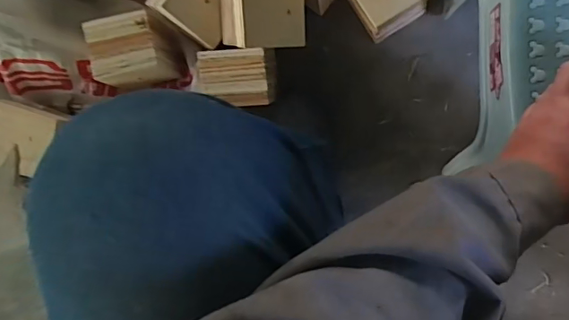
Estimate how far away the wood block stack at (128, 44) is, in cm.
77.3
